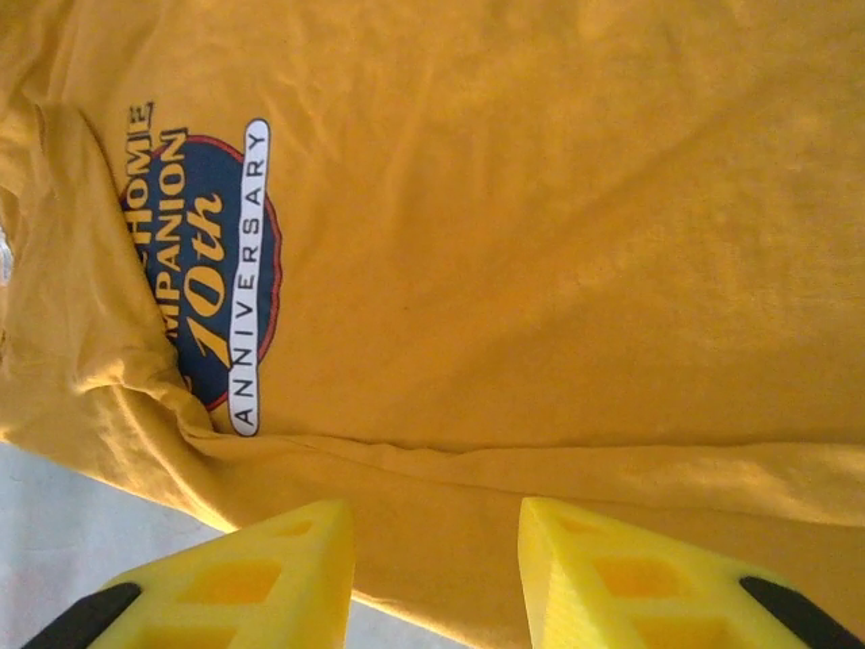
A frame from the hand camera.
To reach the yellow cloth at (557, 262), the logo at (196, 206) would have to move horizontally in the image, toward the right.
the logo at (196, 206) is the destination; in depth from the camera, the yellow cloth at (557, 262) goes farther
